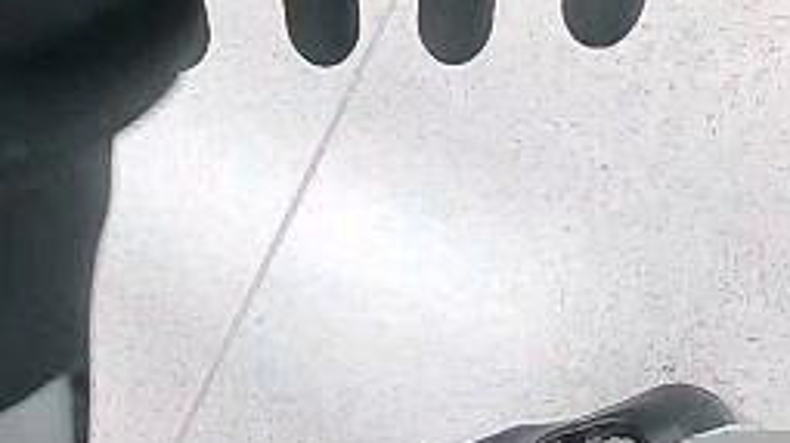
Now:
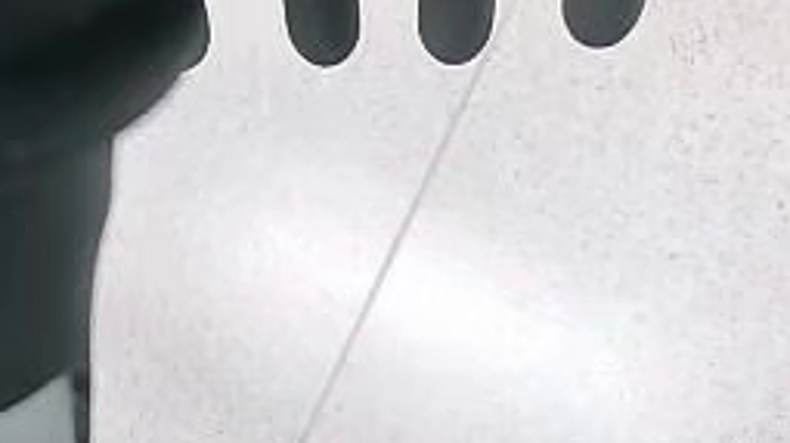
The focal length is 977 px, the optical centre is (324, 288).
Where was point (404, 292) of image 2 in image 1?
[328, 201]
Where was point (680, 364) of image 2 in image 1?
[606, 273]
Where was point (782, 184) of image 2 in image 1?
[712, 95]
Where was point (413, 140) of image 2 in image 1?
hidden
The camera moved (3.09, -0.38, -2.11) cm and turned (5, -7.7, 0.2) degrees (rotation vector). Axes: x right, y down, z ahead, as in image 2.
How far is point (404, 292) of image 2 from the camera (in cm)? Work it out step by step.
In image 1: (328, 201)
Lens distortion: small
With the camera's turn undone = (328, 201) rotated by (-5, 7.7, -0.2) degrees = (460, 286)
Shift in x = 460 - 404 = 56 px
Pixels from centre = 460 - 324 = 136 px
Depth = (focal length * move right - pixels from centre * move ahead) / shift = (977 * 3.09 - 136 * (-2.11)) / 56 = (3018.93 - (-286.96)) / 56 = 3305.89 / 56 = 59.0 cm
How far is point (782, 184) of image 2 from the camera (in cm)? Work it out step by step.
In image 1: (712, 95)
Lens distortion: small
With the camera's turn undone = (712, 95) rotated by (-5, 7.7, -0.2) degrees = (866, 171)
Shift in x = 866 - 782 = 84 px
Pixels from centre = 866 - 324 = 542 px
Depth = (focal length * move right - pixels from centre * move ahead) / shift = (977 * 3.09 - 542 * (-2.11)) / 84 = (3018.93 - (-1143.62)) / 84 = 4162.55 / 84 = 49.6 cm
